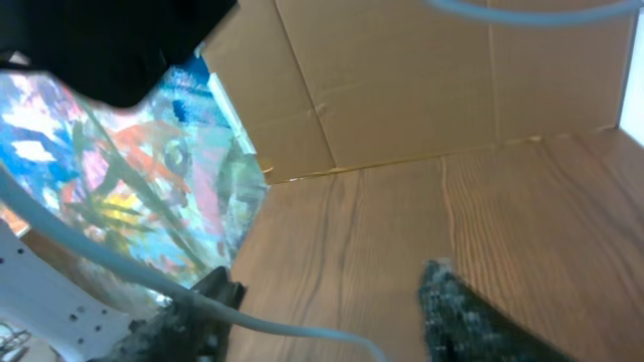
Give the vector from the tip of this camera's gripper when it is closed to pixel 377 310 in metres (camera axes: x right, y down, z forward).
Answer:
(0.092, 0.168, 0.410)

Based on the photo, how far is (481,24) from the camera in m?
0.60

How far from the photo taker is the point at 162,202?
44.78 inches

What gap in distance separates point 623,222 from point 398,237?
33.4cm

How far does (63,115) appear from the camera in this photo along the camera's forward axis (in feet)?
3.31

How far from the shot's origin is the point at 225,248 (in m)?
1.20

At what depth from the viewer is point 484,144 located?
73.6 cm

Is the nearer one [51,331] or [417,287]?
[51,331]

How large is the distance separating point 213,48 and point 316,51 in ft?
0.81

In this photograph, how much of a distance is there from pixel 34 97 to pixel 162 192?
468 millimetres

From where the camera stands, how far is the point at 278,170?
0.93 m

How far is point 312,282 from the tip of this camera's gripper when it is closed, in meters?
0.53

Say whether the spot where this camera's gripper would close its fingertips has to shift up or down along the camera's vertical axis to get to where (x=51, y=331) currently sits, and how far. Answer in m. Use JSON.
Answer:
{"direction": "down", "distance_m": 0.124}

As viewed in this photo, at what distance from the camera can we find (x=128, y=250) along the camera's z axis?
1365 millimetres

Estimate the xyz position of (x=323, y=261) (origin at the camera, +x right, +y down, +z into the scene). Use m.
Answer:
(0.009, 0.159, 0.628)

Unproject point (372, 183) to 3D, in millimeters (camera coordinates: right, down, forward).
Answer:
(128, 10, 779)

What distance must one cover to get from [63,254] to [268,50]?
134.1 cm

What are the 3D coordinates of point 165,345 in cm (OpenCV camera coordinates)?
(-2.9, 3.1, 6.1)

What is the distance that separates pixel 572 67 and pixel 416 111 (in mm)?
292

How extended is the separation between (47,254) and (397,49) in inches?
64.95

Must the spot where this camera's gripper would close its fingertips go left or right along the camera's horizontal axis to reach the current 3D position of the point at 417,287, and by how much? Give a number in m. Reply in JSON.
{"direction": "right", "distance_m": 0.155}

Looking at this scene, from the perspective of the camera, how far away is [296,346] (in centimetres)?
50.3

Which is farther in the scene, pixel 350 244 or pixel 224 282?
pixel 350 244

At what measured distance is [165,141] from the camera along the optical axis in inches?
38.25

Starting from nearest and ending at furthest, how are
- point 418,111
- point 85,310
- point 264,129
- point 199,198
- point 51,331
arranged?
point 51,331 < point 85,310 < point 418,111 < point 264,129 < point 199,198

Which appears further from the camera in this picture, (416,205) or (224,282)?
(416,205)

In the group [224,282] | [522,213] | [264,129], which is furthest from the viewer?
[264,129]
